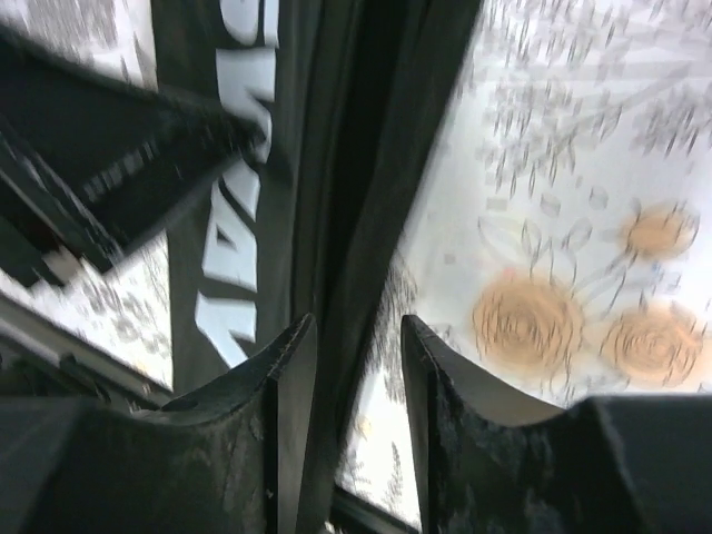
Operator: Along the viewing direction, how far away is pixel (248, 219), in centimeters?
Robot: Estimated at 19.4 centimeters.
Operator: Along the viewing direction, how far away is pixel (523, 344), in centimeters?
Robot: Estimated at 16.8 centimeters.
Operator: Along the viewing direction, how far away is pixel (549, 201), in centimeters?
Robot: Estimated at 15.7 centimeters.
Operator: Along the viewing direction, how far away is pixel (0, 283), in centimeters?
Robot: Estimated at 38.4 centimeters.
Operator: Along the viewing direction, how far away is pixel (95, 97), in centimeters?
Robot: Estimated at 13.6 centimeters.
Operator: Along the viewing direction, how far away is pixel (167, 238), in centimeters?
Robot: Estimated at 23.3 centimeters.
